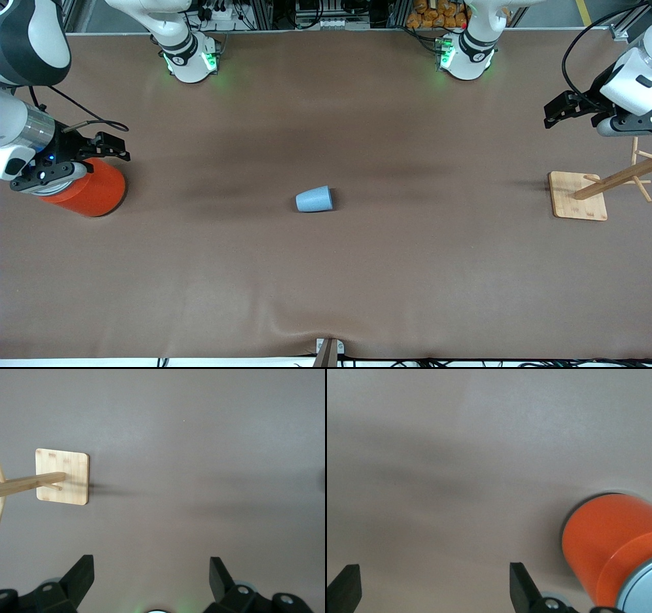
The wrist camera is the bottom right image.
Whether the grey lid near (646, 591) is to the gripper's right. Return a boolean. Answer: true
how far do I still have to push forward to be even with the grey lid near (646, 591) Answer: 11.2 cm
